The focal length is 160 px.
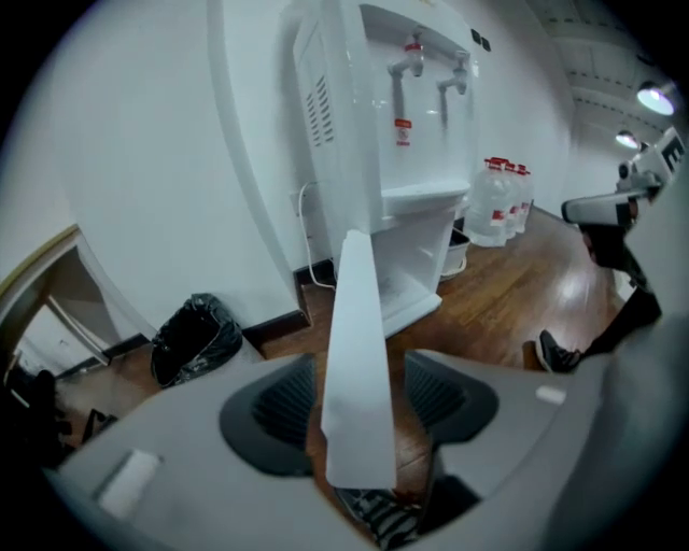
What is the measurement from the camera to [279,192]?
0.485 metres

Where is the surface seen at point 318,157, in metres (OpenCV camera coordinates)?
(-0.066, -0.251, 0.303)

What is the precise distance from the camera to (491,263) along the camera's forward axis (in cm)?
68.2

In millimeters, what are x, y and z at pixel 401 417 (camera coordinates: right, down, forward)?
(131, 358, 317)

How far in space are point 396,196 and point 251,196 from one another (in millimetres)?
337

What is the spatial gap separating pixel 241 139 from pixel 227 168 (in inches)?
8.81

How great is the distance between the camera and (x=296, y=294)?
0.549 metres

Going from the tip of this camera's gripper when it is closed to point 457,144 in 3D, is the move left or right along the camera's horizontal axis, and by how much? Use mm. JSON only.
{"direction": "right", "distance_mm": 207}

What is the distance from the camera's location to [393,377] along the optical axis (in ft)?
1.305

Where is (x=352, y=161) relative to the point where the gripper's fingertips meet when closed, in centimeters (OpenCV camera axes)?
(-0.3, -20.3, 8.1)

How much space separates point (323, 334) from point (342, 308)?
0.423 metres

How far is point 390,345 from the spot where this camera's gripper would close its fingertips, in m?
0.412

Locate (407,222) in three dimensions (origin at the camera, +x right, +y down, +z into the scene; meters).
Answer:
(0.098, -0.087, 0.254)

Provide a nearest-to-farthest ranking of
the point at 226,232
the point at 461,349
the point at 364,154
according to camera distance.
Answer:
the point at 364,154, the point at 226,232, the point at 461,349

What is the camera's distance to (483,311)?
498 millimetres

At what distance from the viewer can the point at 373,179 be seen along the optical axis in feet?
0.643

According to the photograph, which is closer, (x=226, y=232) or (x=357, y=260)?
(x=357, y=260)

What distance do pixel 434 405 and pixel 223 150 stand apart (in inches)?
17.70

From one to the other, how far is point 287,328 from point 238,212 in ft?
1.266

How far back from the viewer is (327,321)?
56.1cm

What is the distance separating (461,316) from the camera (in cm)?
50.2

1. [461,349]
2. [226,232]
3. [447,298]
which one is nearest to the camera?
[226,232]

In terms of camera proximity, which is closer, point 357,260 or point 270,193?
point 357,260

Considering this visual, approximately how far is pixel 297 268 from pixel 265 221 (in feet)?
0.874

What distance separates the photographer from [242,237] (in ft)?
1.066

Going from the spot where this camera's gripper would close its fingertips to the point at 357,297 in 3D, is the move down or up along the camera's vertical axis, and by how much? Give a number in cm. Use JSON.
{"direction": "up", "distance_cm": 3.1}

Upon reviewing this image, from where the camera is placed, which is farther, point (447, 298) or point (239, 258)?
point (447, 298)
